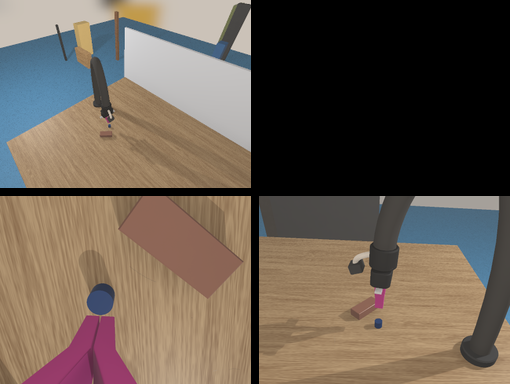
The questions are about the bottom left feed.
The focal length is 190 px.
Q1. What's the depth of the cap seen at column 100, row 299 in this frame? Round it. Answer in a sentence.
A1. It's 6 in away.

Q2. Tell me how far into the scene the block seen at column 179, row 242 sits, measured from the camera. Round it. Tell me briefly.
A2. Roughly 5 in from the viewpoint.

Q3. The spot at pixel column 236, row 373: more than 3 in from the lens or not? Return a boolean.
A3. true

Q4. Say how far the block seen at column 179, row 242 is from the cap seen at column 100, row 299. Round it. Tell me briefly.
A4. Close to 3 in.

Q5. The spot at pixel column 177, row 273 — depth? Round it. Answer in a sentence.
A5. It's roughly 5 in from the lens.

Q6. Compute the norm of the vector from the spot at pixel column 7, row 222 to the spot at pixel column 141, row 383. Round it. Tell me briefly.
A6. roughly 8 in

